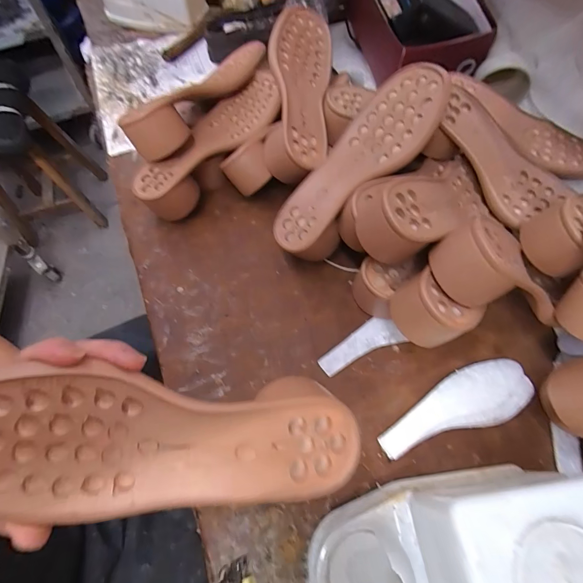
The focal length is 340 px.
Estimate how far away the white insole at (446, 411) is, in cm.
33.5
